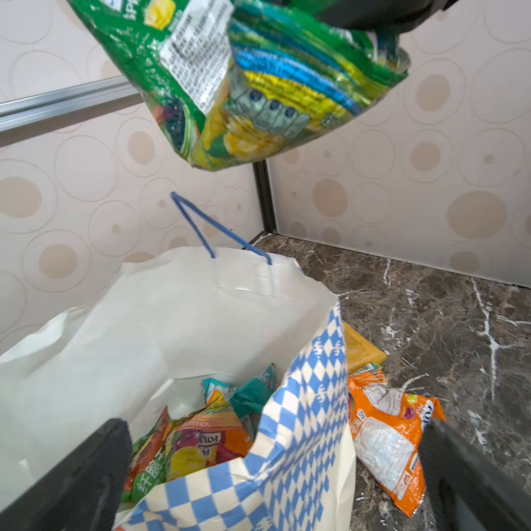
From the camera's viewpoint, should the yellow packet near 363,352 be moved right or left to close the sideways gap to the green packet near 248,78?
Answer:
left
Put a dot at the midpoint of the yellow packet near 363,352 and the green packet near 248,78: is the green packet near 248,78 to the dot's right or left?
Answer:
left
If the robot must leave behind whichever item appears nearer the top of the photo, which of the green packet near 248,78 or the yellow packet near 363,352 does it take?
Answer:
the yellow packet
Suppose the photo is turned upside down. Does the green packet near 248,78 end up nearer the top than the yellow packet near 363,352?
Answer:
no
